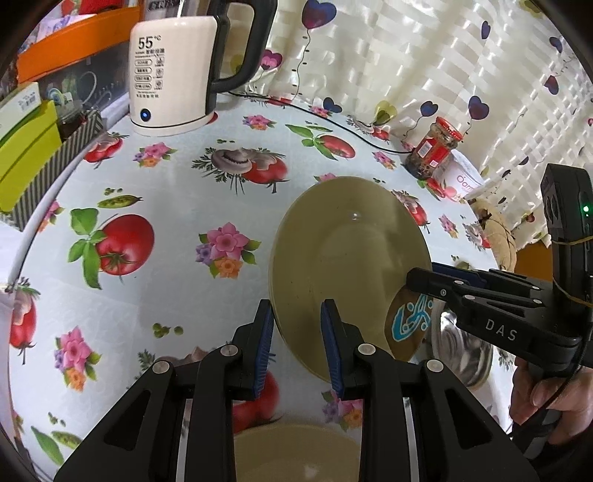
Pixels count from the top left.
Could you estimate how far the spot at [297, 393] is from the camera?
About 0.155 m.
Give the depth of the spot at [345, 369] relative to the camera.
The depth is 0.071 m.
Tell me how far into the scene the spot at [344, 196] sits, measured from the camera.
Somewhere near 0.153 m.
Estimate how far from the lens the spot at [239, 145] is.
0.286 m, roughly.
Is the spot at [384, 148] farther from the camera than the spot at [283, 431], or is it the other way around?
The spot at [384, 148] sits farther back.
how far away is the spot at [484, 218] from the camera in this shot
The camera is 0.532 m from the spot at [484, 218].
